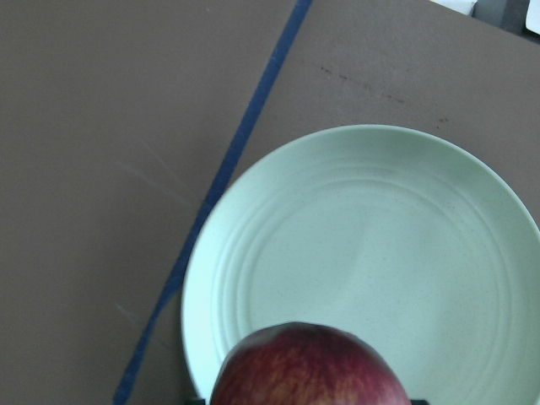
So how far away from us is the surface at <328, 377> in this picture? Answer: 12.3 cm
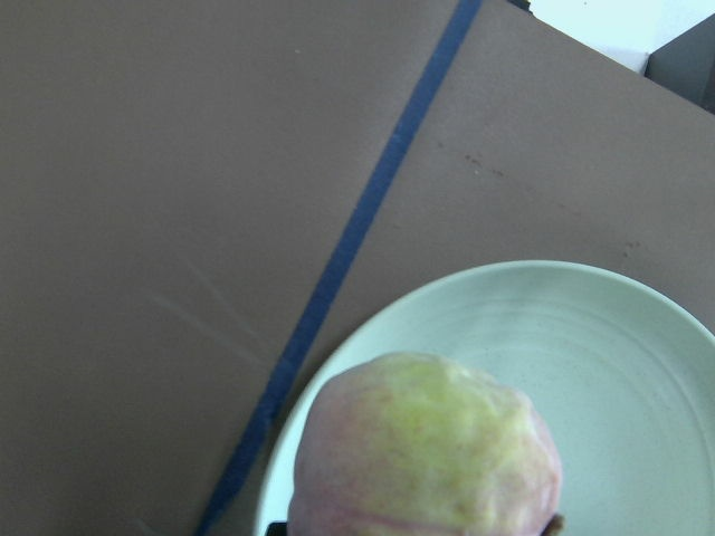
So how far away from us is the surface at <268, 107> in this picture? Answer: 23.3 cm
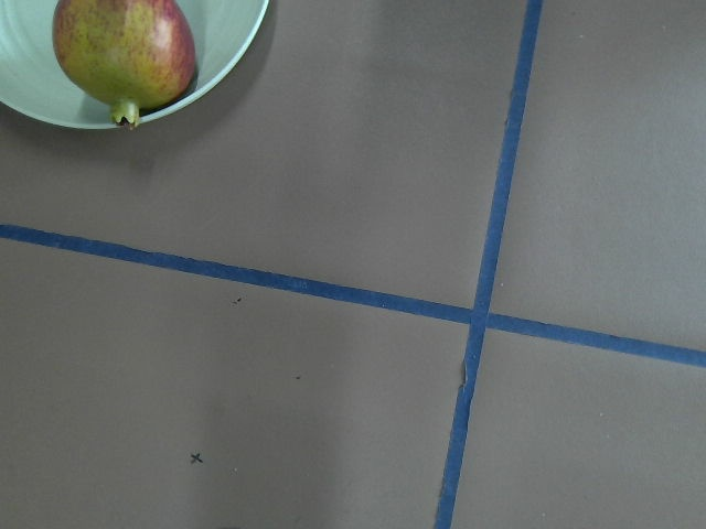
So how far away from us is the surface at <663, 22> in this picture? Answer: 34.2 cm
